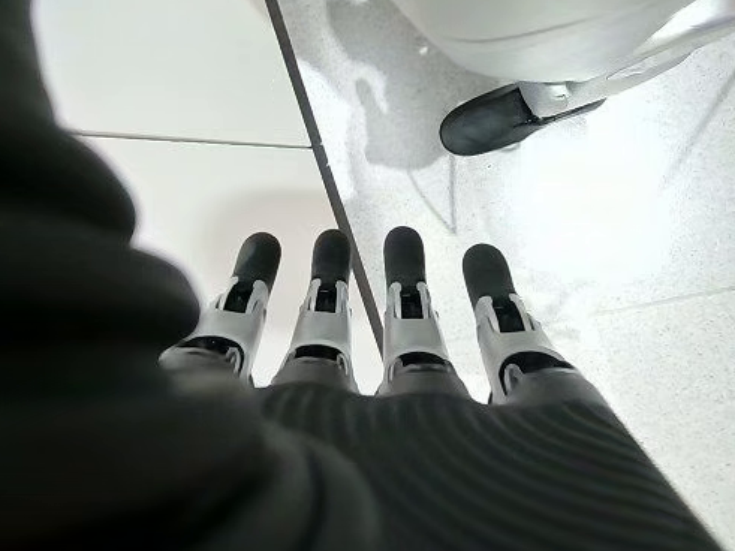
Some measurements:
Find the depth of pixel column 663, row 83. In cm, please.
47.9 cm
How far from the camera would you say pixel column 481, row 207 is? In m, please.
0.554 m
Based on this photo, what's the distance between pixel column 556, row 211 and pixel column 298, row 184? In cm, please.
29.9 cm
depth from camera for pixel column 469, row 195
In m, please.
0.555 m
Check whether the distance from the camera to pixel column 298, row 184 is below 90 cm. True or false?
True
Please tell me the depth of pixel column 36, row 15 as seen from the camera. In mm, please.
228 mm
